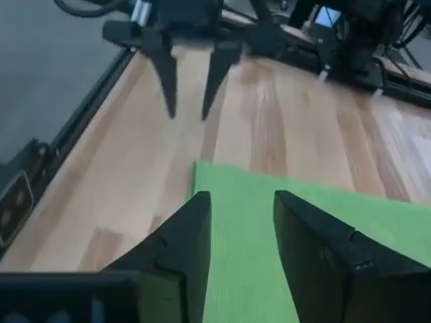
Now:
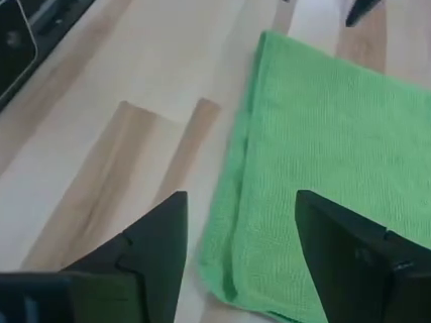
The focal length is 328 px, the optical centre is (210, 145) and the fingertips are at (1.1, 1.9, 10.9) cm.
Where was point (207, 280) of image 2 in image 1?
out of view
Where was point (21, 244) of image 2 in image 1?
out of view
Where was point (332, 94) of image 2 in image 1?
[249, 196]
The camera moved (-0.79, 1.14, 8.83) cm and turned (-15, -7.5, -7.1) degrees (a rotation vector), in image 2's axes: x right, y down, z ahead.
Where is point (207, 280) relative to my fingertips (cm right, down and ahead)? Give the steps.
In image 1: out of view, so can't triangulate
Depth ≈ 16.0 cm
Right of the camera = (x - centre x) * depth / focal length = (207 - 210) * 16.0 / 328 = -0.1 cm
Down from the camera = (y - centre y) * depth / focal length = (280 - 145) * 16.0 / 328 = 6.6 cm
Offset = (right, down, depth) - fingertips = (-0.1, 6.6, 16.0) - (1.1, 1.9, 10.9) = (-1.2, 4.7, 5.1) cm
Would the fingertips close on that exact spot? no
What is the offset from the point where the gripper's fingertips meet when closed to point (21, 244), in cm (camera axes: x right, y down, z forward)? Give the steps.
In image 1: out of view, so can't triangulate
Depth ≈ 14.6 cm
Right of the camera = (x - centre x) * depth / focal length = (21 - 210) * 14.6 / 328 = -8.4 cm
Down from the camera = (y - centre y) * depth / focal length = (244 - 145) * 14.6 / 328 = 4.4 cm
Offset = (right, down, depth) - fingertips = (-8.4, 4.4, 14.6) - (1.1, 1.9, 10.9) = (-9.5, 2.5, 3.7) cm
Would the fingertips close on that exact spot? no
